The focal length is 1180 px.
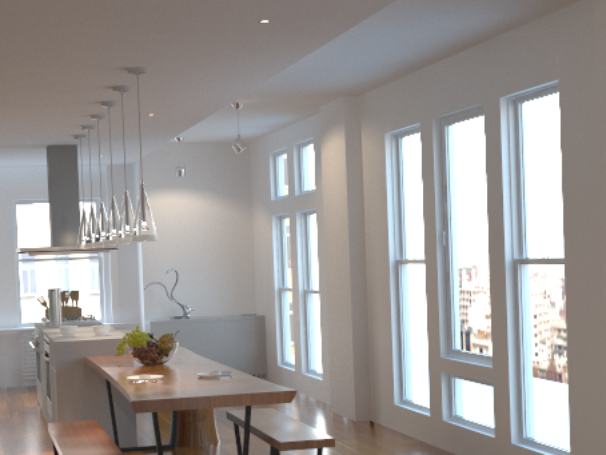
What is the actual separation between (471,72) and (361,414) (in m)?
3.37

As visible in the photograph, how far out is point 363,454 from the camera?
828cm

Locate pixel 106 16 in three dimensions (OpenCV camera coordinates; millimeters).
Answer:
(-881, -941, 5294)

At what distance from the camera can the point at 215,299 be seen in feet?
44.5

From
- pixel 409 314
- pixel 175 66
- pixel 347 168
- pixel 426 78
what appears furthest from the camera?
pixel 347 168

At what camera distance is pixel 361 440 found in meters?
8.85

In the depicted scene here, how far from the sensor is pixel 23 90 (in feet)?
24.3

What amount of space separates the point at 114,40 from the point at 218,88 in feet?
6.33

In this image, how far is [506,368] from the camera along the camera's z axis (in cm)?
737

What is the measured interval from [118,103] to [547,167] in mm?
2991

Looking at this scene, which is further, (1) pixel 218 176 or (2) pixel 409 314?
(1) pixel 218 176

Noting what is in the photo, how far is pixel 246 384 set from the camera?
6609 mm

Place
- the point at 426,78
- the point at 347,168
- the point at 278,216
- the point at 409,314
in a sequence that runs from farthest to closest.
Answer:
1. the point at 278,216
2. the point at 347,168
3. the point at 409,314
4. the point at 426,78

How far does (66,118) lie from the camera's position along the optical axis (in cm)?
898

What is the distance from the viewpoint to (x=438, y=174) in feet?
27.6

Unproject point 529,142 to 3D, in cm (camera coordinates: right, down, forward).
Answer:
(136, -51, 727)

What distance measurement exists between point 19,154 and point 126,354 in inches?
143

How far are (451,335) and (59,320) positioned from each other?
157 inches

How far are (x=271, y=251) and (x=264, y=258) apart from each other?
322 millimetres

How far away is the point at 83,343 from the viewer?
29.1 feet

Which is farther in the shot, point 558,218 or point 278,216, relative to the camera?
point 278,216

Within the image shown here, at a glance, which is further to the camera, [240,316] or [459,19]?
[240,316]

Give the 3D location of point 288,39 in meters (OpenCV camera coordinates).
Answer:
(-0.07, -0.96, 6.10)
